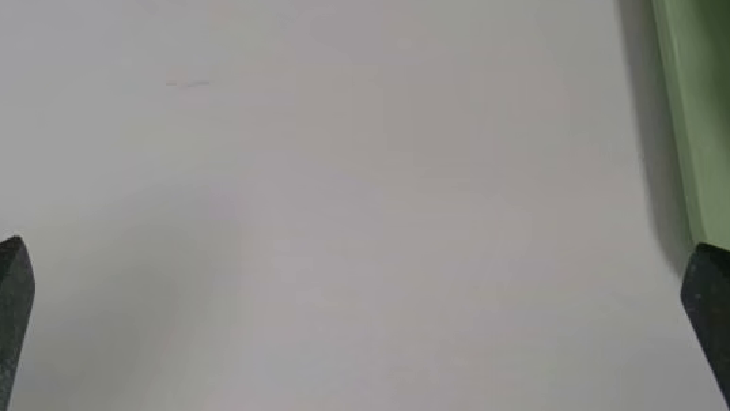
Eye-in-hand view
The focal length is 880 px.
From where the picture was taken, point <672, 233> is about 287 mm away.
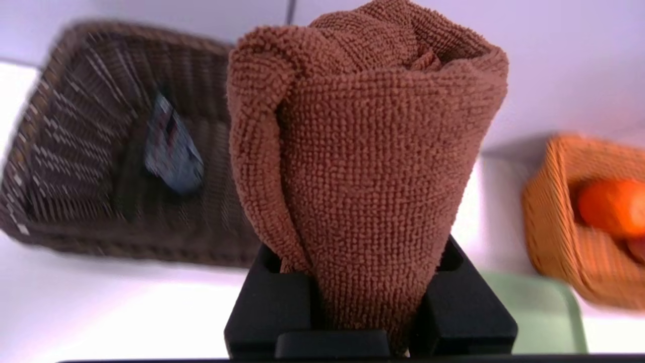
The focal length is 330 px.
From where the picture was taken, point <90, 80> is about 298 mm away.
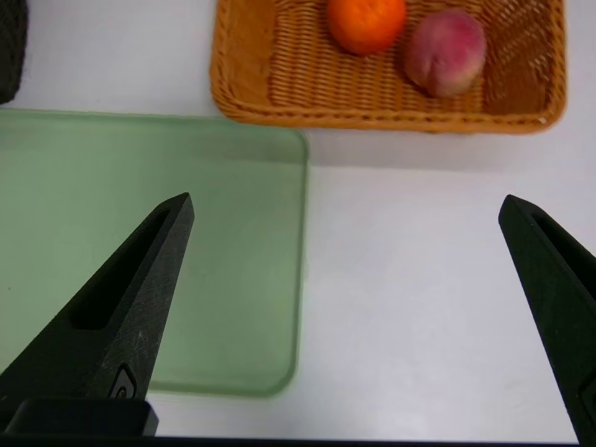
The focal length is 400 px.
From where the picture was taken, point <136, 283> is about 85 mm away.
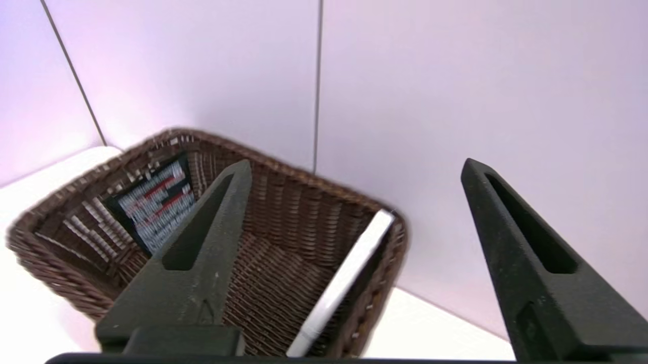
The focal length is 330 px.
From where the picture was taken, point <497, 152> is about 228 mm away.
